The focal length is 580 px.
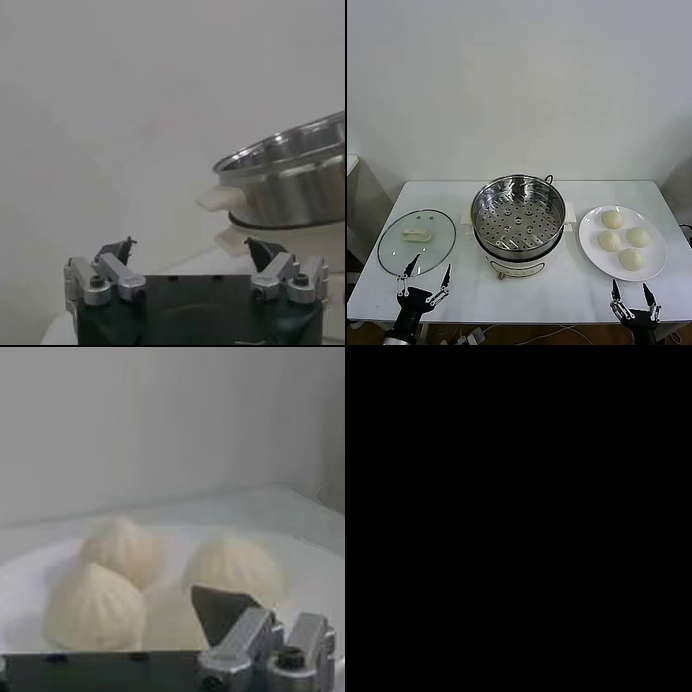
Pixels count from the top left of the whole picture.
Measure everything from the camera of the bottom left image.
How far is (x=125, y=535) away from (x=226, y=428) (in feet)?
1.093

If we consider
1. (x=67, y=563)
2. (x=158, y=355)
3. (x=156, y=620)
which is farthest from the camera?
(x=158, y=355)

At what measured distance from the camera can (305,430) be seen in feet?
2.711

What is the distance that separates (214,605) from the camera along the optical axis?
219 millimetres

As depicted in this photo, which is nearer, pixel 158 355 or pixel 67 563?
pixel 67 563

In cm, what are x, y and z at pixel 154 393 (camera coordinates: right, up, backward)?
(-2.5, 16.4, -75.2)

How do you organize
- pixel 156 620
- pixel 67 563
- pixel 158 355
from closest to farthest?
pixel 156 620 < pixel 67 563 < pixel 158 355

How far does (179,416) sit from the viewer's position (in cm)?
77.0

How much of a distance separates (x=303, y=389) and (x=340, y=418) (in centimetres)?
6.9

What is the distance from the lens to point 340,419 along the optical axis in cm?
83.6

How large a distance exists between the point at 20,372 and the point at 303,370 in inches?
14.86

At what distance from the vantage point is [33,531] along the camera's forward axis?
71.7cm

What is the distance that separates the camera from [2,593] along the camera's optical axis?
20.15 inches

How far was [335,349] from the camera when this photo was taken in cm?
80.6

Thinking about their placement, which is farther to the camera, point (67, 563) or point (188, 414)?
point (188, 414)

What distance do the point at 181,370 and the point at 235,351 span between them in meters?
0.077

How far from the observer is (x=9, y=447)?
2.349 ft

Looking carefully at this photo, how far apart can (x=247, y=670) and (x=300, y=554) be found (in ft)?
1.220

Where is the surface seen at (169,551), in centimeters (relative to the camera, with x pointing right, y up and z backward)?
(-0.6, -3.0, -58.3)

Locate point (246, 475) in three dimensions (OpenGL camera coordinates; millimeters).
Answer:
(97, 61, -822)

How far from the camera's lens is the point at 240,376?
77.9 centimetres

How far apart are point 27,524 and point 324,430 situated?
42.6 cm
